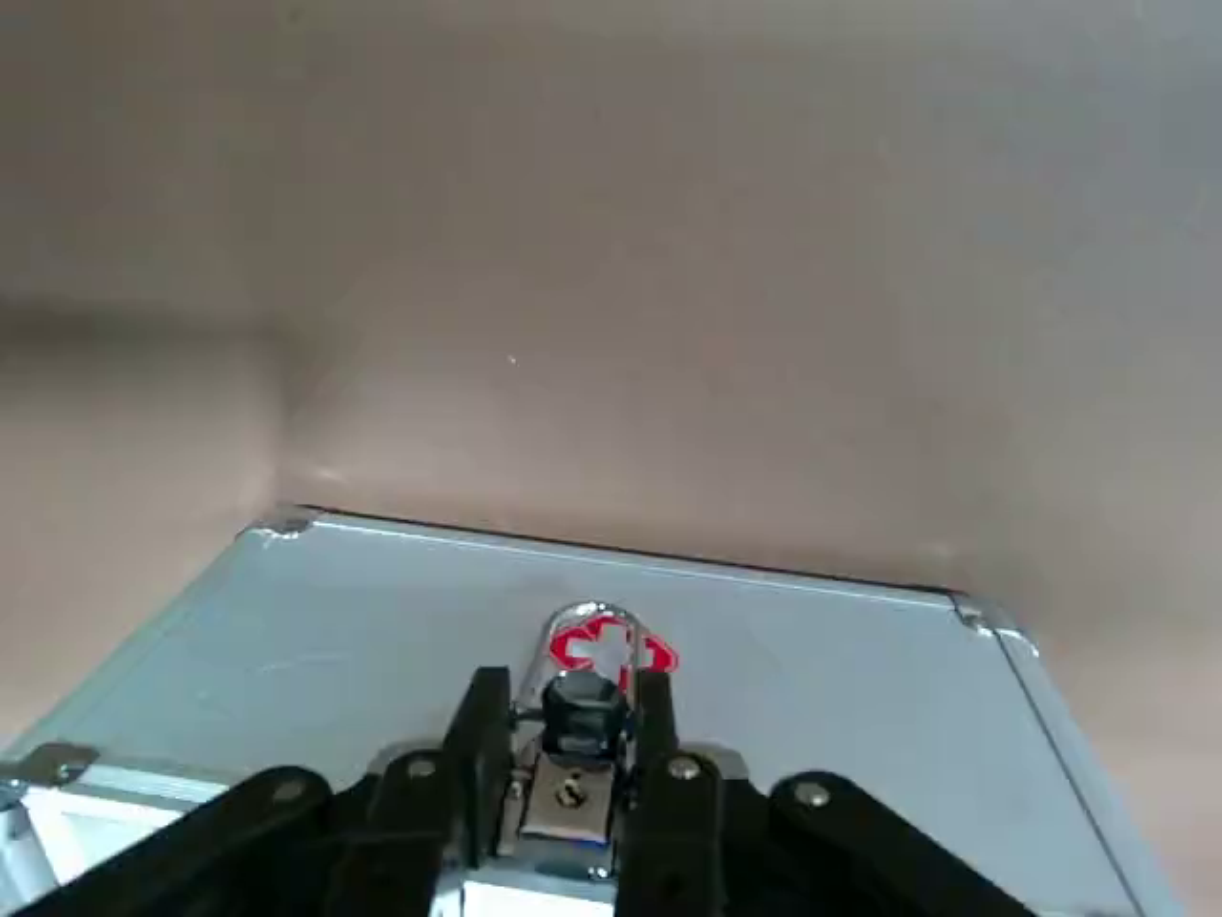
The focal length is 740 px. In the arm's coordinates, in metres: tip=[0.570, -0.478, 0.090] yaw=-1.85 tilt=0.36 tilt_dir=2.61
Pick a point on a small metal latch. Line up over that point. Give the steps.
Small metal latch: pixel (569, 799)
Spot straight below the gripper: (575, 709)
Gap right in the image ≈ 0.003 m
Gap up in the image ≈ 0.001 m
Image right, in the arm's axes = (cos(yaw), sin(yaw)) = (cos(-1.85), sin(-1.85)) = (-0.276, -0.961)
Image up, in the arm's axes = (-sin(yaw), cos(yaw)) = (0.961, -0.276)
Move = gap right × image right + gap up × image up = 0.003 × (-0.276, -0.961) + 0.001 × (0.961, -0.276) = (0.000, -0.003) m
Target = tip + move = (0.570, -0.478) + (0.000, -0.003) = (0.570, -0.481) m
Distance to move = √(0.000² + (-0.003)²) = 0.003 m
Lined up to begin with (within 0.02 m)? 0.003 < 0.02, so yes
